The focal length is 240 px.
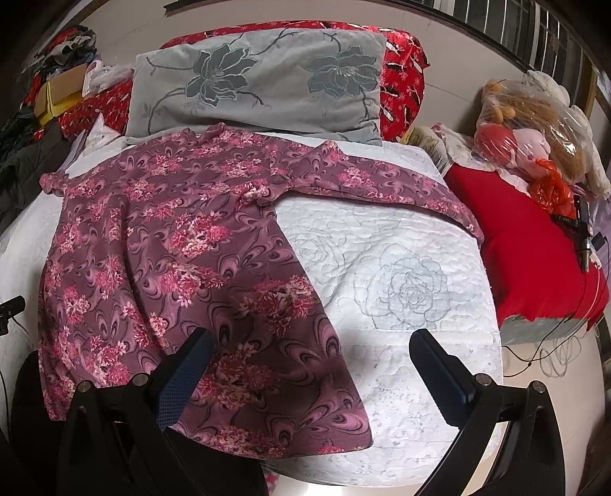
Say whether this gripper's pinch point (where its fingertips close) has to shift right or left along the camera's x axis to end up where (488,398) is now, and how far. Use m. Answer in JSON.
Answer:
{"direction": "right", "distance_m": 0.057}

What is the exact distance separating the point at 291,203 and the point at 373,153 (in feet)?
0.798

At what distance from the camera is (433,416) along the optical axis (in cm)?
14.2

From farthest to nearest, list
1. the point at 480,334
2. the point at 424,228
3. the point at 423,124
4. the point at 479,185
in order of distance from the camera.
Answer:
1. the point at 423,124
2. the point at 479,185
3. the point at 424,228
4. the point at 480,334

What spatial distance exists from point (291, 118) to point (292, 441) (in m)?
0.507

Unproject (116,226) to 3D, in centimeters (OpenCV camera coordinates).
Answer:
(-23.1, -4.1, 21.1)

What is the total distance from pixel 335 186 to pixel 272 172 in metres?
0.089

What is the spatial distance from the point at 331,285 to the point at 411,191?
0.208 meters

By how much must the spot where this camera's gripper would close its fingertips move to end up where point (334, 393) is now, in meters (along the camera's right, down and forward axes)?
(0.017, 0.059, 0.019)

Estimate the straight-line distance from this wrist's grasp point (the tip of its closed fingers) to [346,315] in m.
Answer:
0.075

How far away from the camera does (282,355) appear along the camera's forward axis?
16.2 centimetres

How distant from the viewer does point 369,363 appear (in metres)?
0.171

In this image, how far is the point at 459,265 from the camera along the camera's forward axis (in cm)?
24.3

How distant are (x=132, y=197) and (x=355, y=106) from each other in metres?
0.440

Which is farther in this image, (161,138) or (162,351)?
(161,138)

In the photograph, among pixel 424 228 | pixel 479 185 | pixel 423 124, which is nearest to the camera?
pixel 424 228

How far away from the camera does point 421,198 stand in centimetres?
30.7

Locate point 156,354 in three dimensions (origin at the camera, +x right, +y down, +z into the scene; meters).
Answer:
(-0.120, 0.074, 0.145)

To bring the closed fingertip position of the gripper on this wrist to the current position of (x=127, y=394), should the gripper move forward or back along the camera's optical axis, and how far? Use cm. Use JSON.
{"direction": "back", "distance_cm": 7.8}

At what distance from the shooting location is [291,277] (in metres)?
0.200

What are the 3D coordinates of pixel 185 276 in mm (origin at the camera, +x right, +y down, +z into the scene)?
(-113, 15, 193)

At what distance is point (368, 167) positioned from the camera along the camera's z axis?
1.142 feet

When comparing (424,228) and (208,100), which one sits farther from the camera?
(208,100)

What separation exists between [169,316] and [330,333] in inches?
5.34

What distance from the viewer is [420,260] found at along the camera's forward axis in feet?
0.791

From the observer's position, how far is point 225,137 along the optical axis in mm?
376

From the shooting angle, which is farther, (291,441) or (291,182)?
(291,182)
